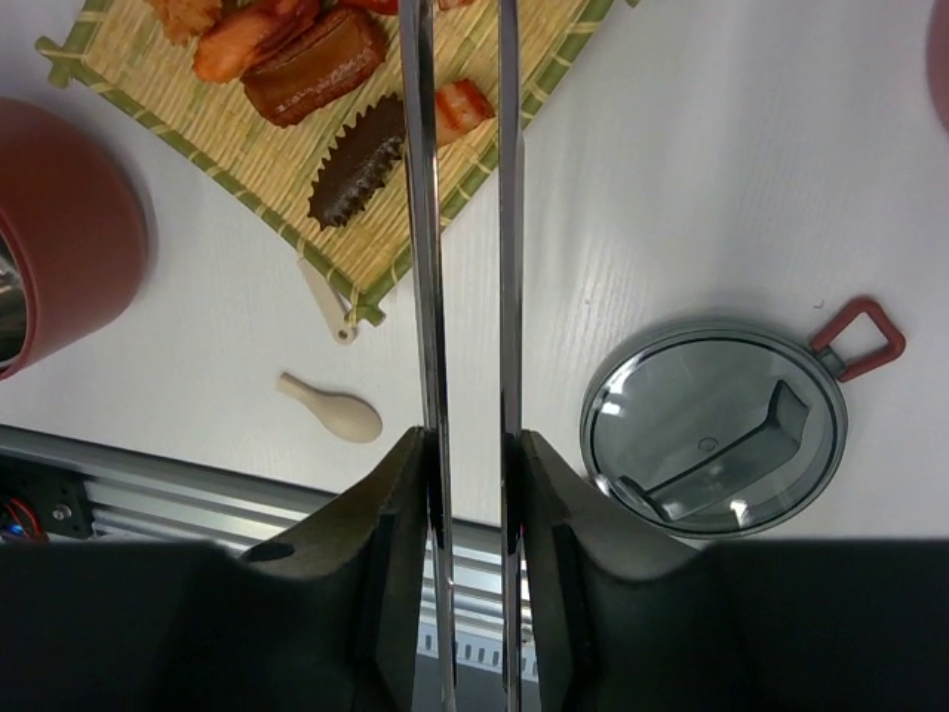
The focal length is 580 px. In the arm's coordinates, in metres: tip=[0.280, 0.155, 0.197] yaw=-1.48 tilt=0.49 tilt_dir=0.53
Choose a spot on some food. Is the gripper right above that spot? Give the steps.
Food: pixel (334, 55)
Where the gripper would land: (553, 258)
Offset right in the picture ~ -0.104 m
Offset up in the picture ~ 0.099 m
Picture right, in the arm's axes = (cos(yaw), sin(yaw)) = (cos(-1.48), sin(-1.48)) = (0.091, -0.996)
Picture up, in the arm's axes = (-sin(yaw), cos(yaw)) = (0.996, 0.091)
Move = offset right * picture right + offset up * picture up = -0.104 * (0.091, -0.996) + 0.099 * (0.996, 0.091) = (0.089, 0.113) m
Goal = tip + move = (0.280, 0.155) + (0.089, 0.113) = (0.369, 0.268) m
Length of the move = sqrt(0.089**2 + 0.113**2) = 0.144 m
Lined up (within 0.02 m)? 0.144 >= 0.02, so no
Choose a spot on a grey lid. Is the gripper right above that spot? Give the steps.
Grey lid: pixel (713, 426)
Where the gripper would land: (553, 258)
Offset right in the picture ~ 0.095 m
Offset up in the picture ~ -0.089 m
Picture right, in the arm's axes = (cos(yaw), sin(yaw)) = (cos(-1.48), sin(-1.48)) = (0.091, -0.996)
Picture up, in the arm's axes = (-sin(yaw), cos(yaw)) = (0.996, 0.091)
Move = offset right * picture right + offset up * picture up = 0.095 * (0.091, -0.996) + (-0.089) * (0.996, 0.091) = (-0.080, -0.103) m
Goal = tip + move = (0.280, 0.155) + (-0.080, -0.103) = (0.200, 0.052) m
Length of the move = sqrt((-0.080)**2 + (-0.103)**2) = 0.130 m
Lined up (within 0.02 m)? 0.130 >= 0.02, so no
